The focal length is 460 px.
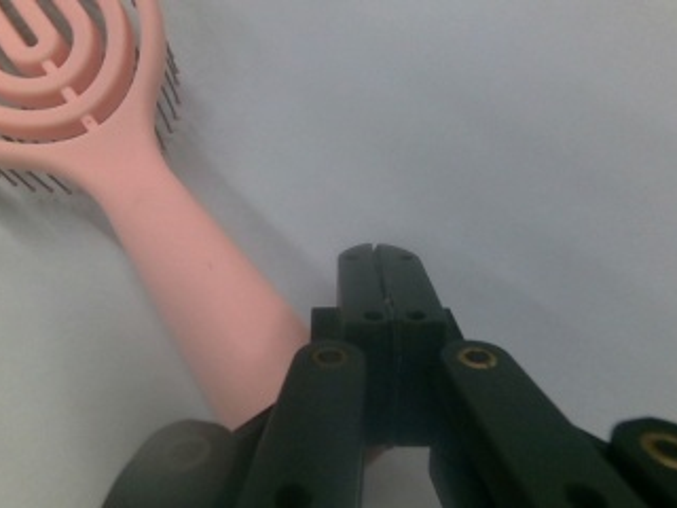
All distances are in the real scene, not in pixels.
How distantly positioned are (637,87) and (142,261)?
0.171 meters

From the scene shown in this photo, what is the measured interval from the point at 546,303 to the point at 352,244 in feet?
0.193

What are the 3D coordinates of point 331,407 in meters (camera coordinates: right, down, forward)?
(-0.001, 0.020, 0.061)

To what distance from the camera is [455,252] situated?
0.453 ft

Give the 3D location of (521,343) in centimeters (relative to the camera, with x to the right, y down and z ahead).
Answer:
(5.1, 2.5, 12.9)

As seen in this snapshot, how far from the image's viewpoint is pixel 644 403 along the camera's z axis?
4.85 inches

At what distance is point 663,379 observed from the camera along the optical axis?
125mm

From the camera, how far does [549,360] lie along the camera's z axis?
0.127m

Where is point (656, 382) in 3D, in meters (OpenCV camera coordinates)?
(0.087, 0.035, 0.125)

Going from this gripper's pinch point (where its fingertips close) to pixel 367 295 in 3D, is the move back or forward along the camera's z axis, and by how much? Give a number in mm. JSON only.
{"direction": "back", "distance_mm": 25}

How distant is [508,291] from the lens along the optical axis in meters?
0.134

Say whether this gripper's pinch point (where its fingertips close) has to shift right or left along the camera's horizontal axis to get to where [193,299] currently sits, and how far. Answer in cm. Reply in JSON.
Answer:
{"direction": "left", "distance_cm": 4.2}

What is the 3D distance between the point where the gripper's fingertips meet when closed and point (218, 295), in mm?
36

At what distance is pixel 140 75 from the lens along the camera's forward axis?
12.4 cm

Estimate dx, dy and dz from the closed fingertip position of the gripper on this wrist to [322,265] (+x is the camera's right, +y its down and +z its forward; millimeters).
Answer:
(-12, -5, 24)

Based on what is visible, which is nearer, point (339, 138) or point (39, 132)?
point (39, 132)

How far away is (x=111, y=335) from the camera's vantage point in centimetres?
12.8

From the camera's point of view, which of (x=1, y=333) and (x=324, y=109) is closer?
(x=1, y=333)

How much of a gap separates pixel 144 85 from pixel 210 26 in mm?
58

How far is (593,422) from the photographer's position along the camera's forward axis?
0.121 meters

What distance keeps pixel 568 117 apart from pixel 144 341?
6.00 inches

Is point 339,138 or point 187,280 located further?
point 339,138

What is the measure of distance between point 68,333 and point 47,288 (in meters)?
0.016

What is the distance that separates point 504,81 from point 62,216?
15.3 cm

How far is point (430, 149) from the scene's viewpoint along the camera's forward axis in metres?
0.151

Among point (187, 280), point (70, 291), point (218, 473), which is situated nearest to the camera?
point (218, 473)

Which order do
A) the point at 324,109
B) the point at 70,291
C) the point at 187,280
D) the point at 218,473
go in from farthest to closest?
the point at 324,109, the point at 70,291, the point at 187,280, the point at 218,473
